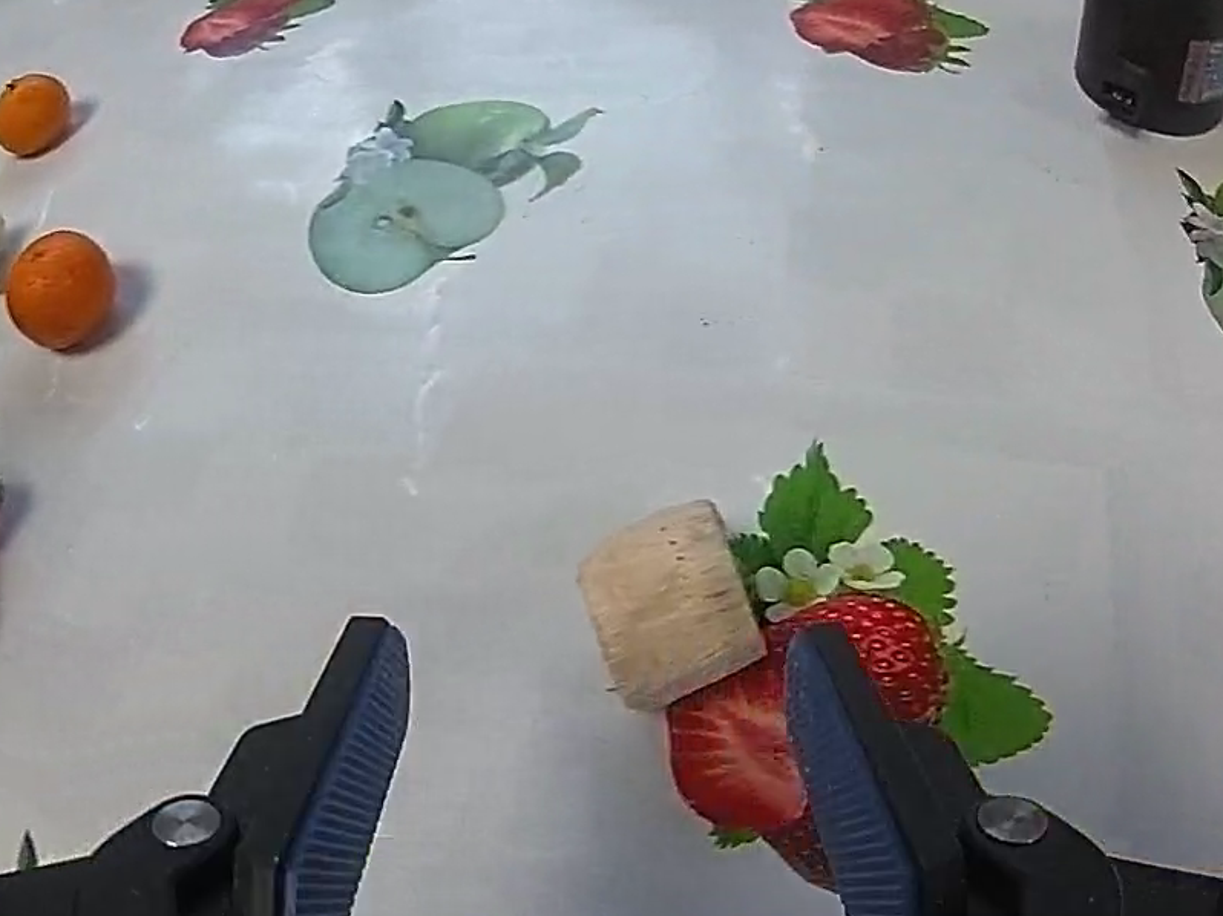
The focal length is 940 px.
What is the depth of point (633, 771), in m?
0.17
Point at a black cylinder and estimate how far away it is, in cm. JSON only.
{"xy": [1157, 39], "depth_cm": 24.2}
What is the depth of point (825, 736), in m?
0.10
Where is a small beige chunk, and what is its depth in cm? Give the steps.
Pixel: (662, 592)
Endpoints: (639, 522), (697, 690)
Size in the image = sqrt((697 - 639)^2 + (690 - 522)^2) = 178 px
Real size ≈ 3.2 cm
Distance from the camera = focal length * real size / size in the image = 940 * 3.2 / 178 = 16.9 cm
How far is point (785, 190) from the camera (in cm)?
26.5
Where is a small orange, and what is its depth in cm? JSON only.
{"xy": [59, 288], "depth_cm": 24.5}
